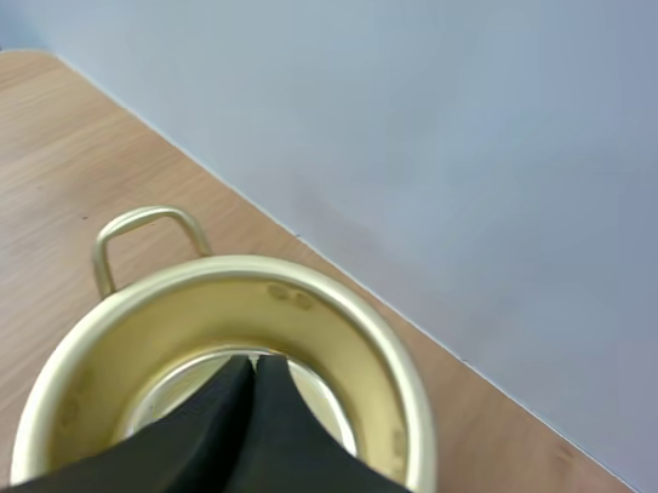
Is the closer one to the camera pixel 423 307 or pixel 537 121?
pixel 537 121

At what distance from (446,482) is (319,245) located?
16.3cm

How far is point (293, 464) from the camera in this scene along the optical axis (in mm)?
64

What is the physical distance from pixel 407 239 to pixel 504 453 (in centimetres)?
13.2

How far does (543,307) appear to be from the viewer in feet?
0.751

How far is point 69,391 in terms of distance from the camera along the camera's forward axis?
185 mm

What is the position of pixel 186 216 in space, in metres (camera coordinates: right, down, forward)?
(-0.102, -0.022, 0.332)

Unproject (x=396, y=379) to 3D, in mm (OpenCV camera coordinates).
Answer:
(29, 57, 201)

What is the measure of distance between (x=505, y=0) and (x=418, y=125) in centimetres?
6.4

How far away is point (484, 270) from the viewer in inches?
9.48

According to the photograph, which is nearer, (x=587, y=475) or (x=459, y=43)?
(x=459, y=43)

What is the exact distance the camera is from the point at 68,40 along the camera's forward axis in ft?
1.285

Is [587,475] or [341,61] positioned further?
[587,475]

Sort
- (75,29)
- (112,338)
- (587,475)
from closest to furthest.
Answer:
(112,338) < (587,475) < (75,29)

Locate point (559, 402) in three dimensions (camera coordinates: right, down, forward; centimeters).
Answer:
(12.6, 8.6, 26.1)

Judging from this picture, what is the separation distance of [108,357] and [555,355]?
215mm

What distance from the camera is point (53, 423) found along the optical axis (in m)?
0.177

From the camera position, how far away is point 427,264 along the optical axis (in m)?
0.266

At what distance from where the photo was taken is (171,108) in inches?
13.71

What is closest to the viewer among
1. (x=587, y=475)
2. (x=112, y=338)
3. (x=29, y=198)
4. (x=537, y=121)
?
(x=537, y=121)

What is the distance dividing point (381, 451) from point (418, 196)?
0.122 meters

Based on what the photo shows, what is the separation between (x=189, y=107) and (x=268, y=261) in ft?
0.550

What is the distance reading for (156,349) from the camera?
0.206 meters
